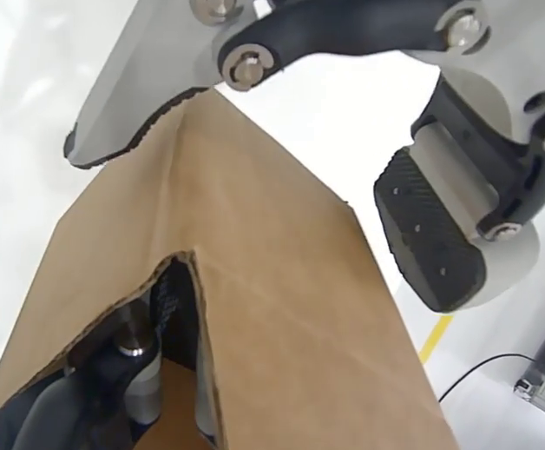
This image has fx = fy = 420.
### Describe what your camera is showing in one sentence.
A cardboard box with an opening in its side fills much of the view, with dark and grey gripper parts around and inside it and a pale floor behind.

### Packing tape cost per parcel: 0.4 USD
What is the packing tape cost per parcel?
The packing tape costs 0.4 USD per parcel.

### How far is the spot at [58, 1] from me, looking through this camera (centimetres)?
19.7 centimeters

### What's nearer the camera in this picture, the spot at [3, 49] or the carton at [297, 387]?
The carton at [297, 387]

### For this image, determine the depth of the spot at [326, 432]. Report lengths in centimetres.
6.6 centimeters

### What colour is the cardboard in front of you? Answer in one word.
Brown

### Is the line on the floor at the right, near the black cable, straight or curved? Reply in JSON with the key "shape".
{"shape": "straight"}

### Depth of the spot at [458, 41] from the viewer (centimetres)?
7.5 centimeters

